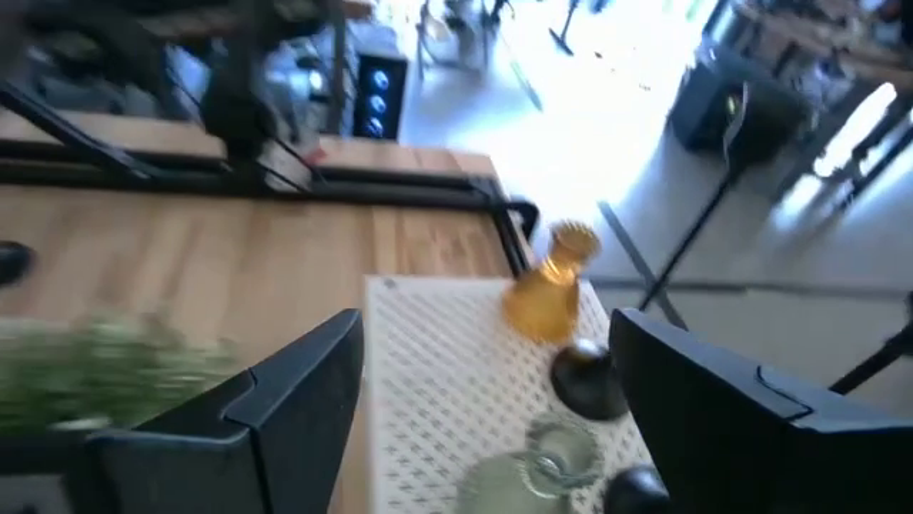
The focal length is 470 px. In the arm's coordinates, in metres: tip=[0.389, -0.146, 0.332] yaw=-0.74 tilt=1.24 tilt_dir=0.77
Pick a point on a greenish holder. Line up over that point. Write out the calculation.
Greenish holder: at (535, 471)
Where the gripper would land: below the image
Error right in the image ≈ 0.053 m
Error up in the image ≈ 0.032 m
Image right, in the arm's axes = (cos(yaw), sin(yaw)) = (cos(-0.74), sin(-0.74)) = (0.738, -0.674)
Image up, in the arm's axes = (-sin(yaw), cos(yaw)) = (0.674, 0.738)
Move = error right × image right + error up × image up = 0.053 × (0.738, -0.674) + 0.032 × (0.674, 0.738) = (0.061, -0.012) m
New position = tip + move = (0.389, -0.146) + (0.061, -0.012) = (0.450, -0.158) m
Distance to move = √(0.061² + (-0.012)²) = 0.062 m
Lined up to begin with (within 0.02 m)? 0.062 ≥ 0.02, so no
